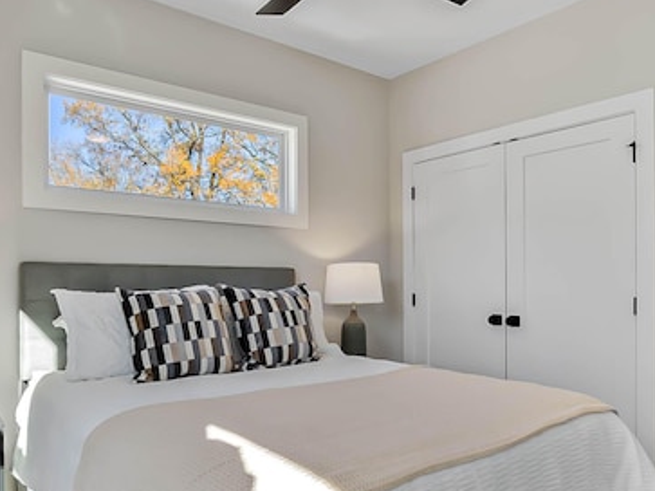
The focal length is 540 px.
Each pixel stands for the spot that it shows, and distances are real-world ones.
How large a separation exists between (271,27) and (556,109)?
183cm

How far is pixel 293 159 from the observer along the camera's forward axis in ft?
12.4

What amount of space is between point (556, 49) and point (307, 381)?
98.2 inches

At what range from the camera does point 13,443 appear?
8.43ft

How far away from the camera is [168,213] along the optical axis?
3.16 m

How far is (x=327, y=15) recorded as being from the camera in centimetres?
339

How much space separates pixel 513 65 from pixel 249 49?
66.8 inches

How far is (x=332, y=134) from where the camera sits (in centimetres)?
402

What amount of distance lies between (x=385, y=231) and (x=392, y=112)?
0.96m

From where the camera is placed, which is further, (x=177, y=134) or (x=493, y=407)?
(x=177, y=134)

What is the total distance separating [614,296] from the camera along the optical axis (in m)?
2.94

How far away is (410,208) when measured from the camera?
13.7ft

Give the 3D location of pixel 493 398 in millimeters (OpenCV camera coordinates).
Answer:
(604, 556, 1914)

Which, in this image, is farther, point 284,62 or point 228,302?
point 284,62

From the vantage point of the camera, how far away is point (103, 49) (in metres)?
3.05

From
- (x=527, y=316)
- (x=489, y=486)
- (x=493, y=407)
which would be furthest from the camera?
(x=527, y=316)

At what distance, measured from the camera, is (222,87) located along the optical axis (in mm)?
3472

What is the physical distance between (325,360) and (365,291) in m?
0.81

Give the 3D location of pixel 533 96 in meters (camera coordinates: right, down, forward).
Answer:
(1.28, -0.91, 3.40)

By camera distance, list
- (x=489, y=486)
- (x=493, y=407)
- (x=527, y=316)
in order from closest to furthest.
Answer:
1. (x=489, y=486)
2. (x=493, y=407)
3. (x=527, y=316)

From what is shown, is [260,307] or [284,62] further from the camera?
[284,62]

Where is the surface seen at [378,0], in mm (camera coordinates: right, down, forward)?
(295, -1395, 3211)

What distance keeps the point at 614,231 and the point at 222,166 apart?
7.71ft
